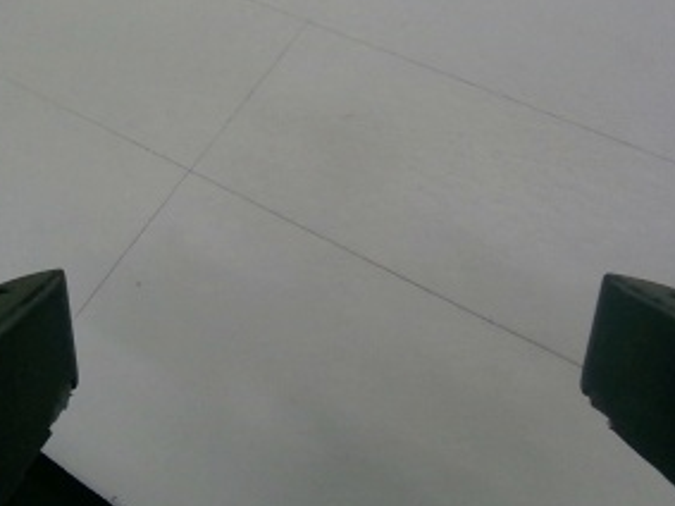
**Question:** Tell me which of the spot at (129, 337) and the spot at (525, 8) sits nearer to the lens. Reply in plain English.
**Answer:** The spot at (129, 337), I think.

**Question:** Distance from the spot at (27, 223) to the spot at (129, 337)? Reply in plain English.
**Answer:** 6.4cm or so.

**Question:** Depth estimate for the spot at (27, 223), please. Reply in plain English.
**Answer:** Close to 18.6cm.

